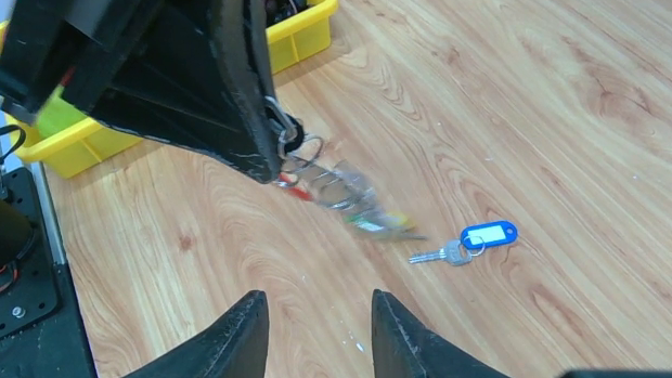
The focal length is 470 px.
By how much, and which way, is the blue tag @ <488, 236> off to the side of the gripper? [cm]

right by 15.1 cm

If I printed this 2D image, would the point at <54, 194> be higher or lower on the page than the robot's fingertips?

higher

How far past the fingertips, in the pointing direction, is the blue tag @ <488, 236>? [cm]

approx. 18.4 cm

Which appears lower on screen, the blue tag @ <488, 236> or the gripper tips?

the gripper tips

